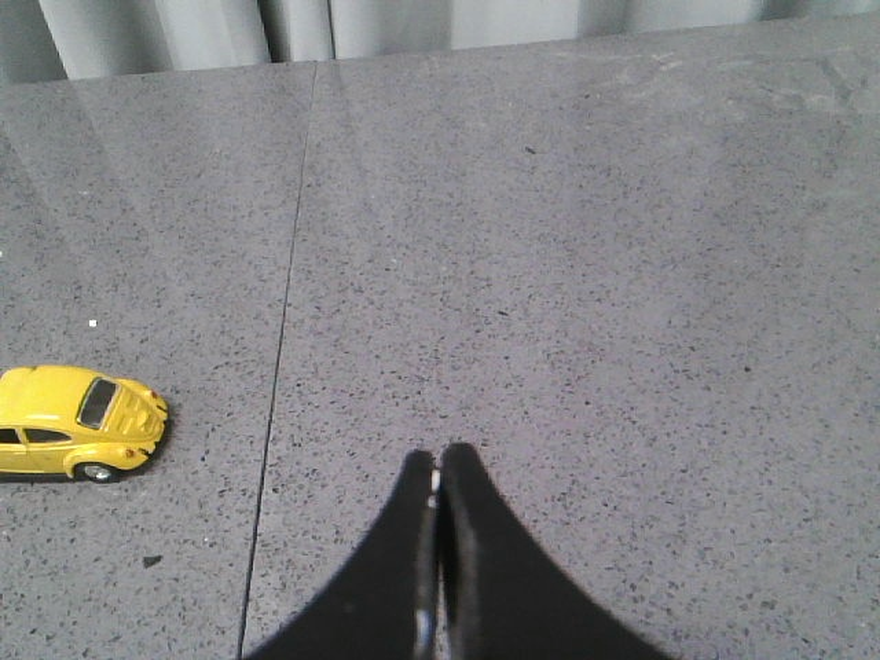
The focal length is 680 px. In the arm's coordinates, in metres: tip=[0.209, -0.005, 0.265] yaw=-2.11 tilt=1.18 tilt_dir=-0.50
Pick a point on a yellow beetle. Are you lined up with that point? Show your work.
Yellow beetle: at (80, 422)
Spot straight below the gripper: below the image
Offset right in the image ~ -0.171 m
Offset up in the image ~ 0.122 m
Image right, in the arm's axes = (cos(yaw), sin(yaw)) = (cos(-2.11), sin(-2.11)) = (-0.513, -0.858)
Image up, in the arm's axes = (-sin(yaw), cos(yaw)) = (0.858, -0.513)
Move = offset right * image right + offset up * image up = -0.171 * (-0.513, -0.858) + 0.122 * (0.858, -0.513) = (0.192, 0.084) m
Goal = tip + move = (0.209, -0.005) + (0.192, 0.084) = (0.401, 0.079) m
Length of the move = sqrt(0.192**2 + 0.084**2) = 0.210 m
Lined up (within 0.02 m)? 0.210 >= 0.02, so no
